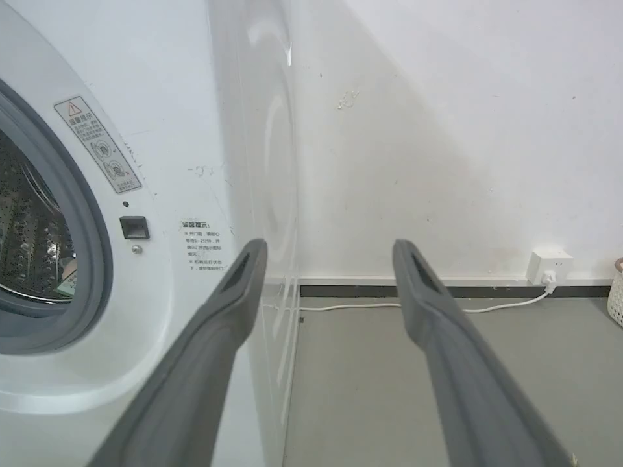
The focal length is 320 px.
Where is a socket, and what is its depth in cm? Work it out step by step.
Position in the image: (549, 258)
Endpoints: (529, 266), (572, 266)
Size in pixels = 572 - 529 = 43 px
Actual size: about 11.2 cm
Distance from the camera = focal length * actual size / size in pixels = 320 * 11.2 / 43 = 83.3 cm
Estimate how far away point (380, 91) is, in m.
0.700
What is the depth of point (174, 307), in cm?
29.3
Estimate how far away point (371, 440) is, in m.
0.571
